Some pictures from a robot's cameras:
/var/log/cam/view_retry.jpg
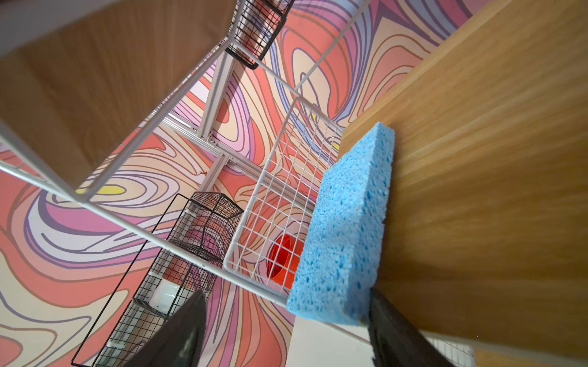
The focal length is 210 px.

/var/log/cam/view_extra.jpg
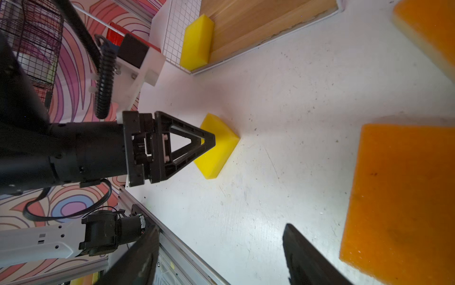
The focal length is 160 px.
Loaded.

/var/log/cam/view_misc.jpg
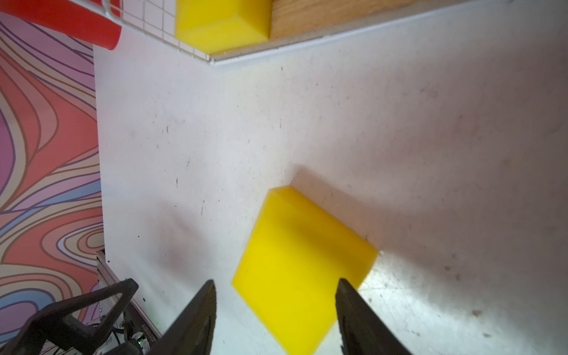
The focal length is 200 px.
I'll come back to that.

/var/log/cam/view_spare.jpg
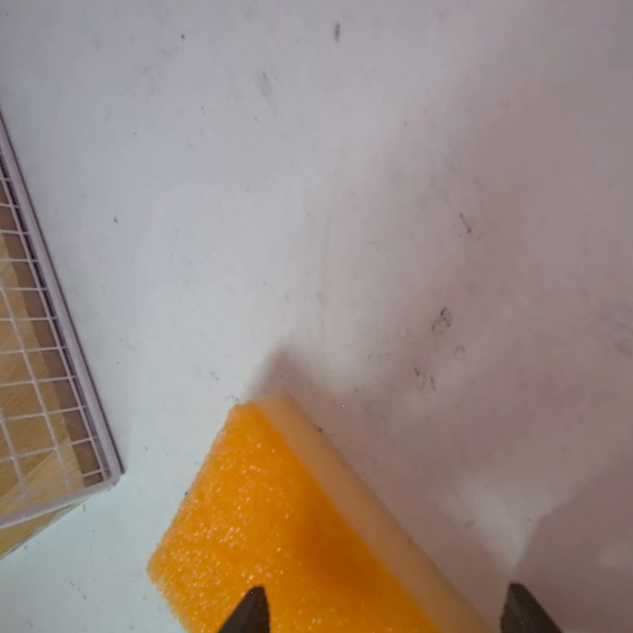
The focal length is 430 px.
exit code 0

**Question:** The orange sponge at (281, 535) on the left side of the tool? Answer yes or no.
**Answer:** Yes.

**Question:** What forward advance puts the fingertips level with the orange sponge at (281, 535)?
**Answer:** Still 0.017 meters.

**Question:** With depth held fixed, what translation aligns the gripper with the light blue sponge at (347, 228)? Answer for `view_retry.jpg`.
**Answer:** Adjust 0.040 meters to the right and 0.010 meters up.

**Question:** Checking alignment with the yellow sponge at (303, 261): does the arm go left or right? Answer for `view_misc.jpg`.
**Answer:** Right, I think.

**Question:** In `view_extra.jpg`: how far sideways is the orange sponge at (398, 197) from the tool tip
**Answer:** Approximately 0.138 meters to the right.

